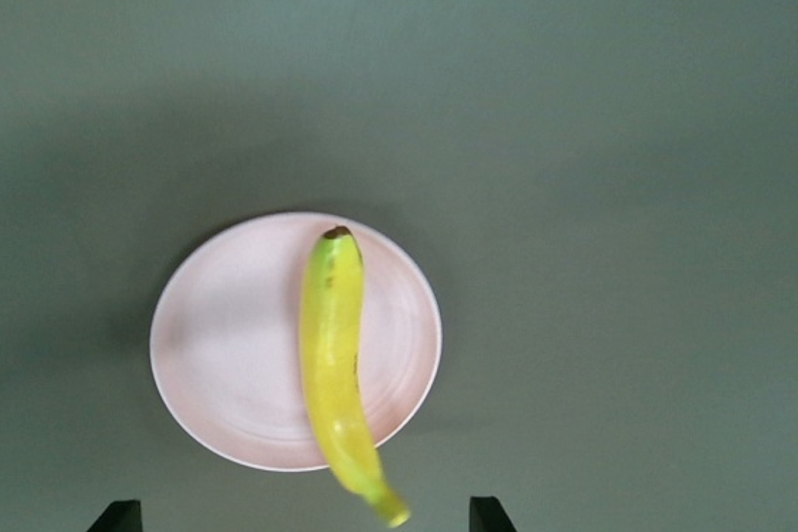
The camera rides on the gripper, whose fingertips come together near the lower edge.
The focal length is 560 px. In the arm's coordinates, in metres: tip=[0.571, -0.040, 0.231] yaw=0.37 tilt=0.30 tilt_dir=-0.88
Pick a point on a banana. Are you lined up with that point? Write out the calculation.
Banana: pixel (334, 271)
Spot straight below the gripper: (290, 267)
Gap right in the picture ≈ 0.025 m
Gap up in the picture ≈ 0.007 m
Picture right, in the arm's axes = (cos(yaw), sin(yaw)) = (cos(0.37), sin(0.37)) = (0.932, 0.362)
Picture up, in the arm's axes = (-sin(yaw), cos(yaw)) = (-0.362, 0.932)
Move = gap right × picture right + gap up × picture up = 0.025 × (0.932, 0.362) + 0.007 × (-0.362, 0.932) = (0.021, 0.016) m
Target = tip + move = (0.571, -0.040) + (0.021, 0.016) = (0.592, -0.024) m
Distance to move = √(0.021² + 0.016²) = 0.026 m
Lined up (within 0.02 m)? 0.026 ≥ 0.02, so no
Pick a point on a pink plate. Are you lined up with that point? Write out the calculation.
Pink plate: pixel (227, 314)
Spot straight below the gripper: (290, 267)
Gap right in the picture ≈ -0.045 m
Gap up in the picture ≈ -0.033 m
Picture right, in the arm's axes = (cos(yaw), sin(yaw)) = (cos(0.37), sin(0.37)) = (0.932, 0.362)
Picture up, in the arm's axes = (-sin(yaw), cos(yaw)) = (-0.362, 0.932)
Move = gap right × picture right + gap up × picture up = -0.045 × (0.932, 0.362) + (-0.033) × (-0.362, 0.932) = (-0.030, -0.047) m
Target = tip + move = (0.571, -0.040) + (-0.030, -0.047) = (0.541, -0.087) m
Distance to move = √((-0.030)² + (-0.047)²) = 0.056 m
Lined up (within 0.02 m)? 0.056 ≥ 0.02, so no
